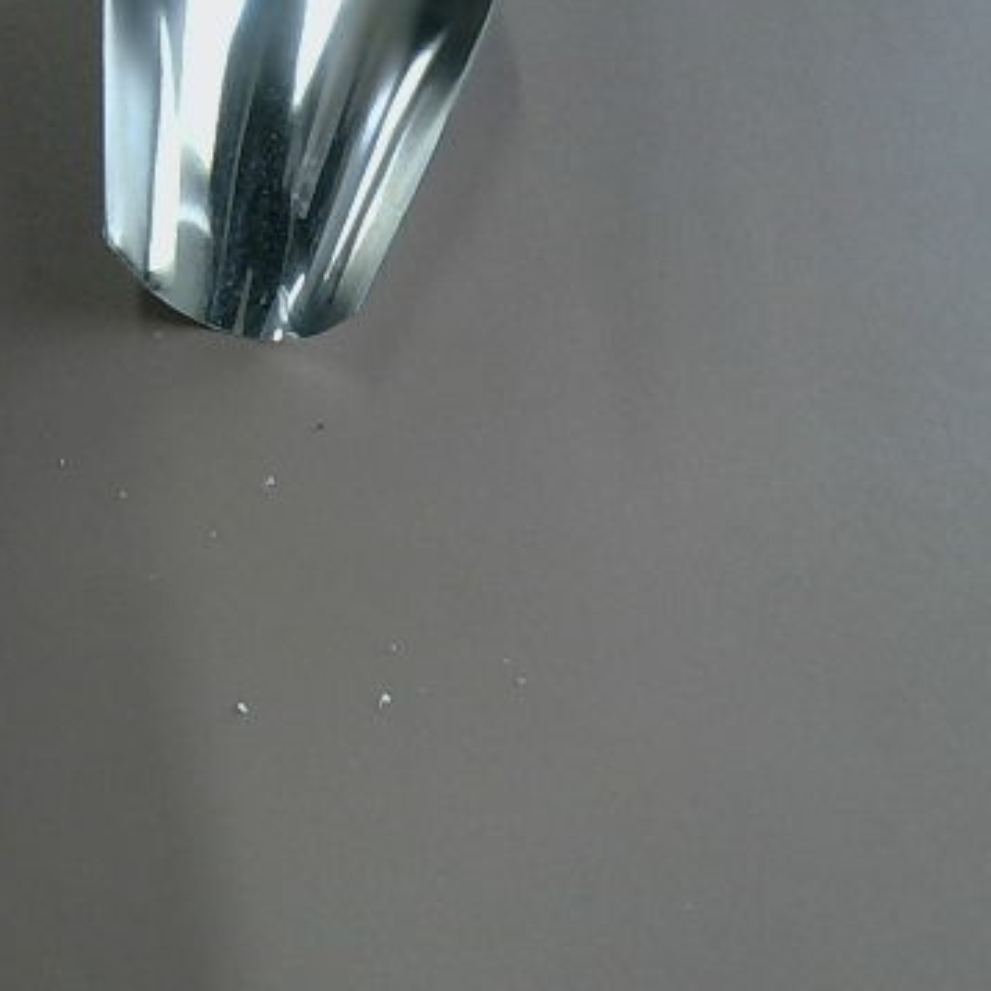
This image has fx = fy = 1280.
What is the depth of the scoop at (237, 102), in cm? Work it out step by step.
Actual size: about 8.8 cm
Endpoints: (101, 102), (455, 102)
Size in pixels = 455 - 101 = 354 px
Distance from the camera = focal length * actual size / size in pixels = 1280 * 8.8 / 354 = 31.8 cm
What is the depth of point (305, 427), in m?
0.351
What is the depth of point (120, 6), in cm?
31.4
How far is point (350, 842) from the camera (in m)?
0.354
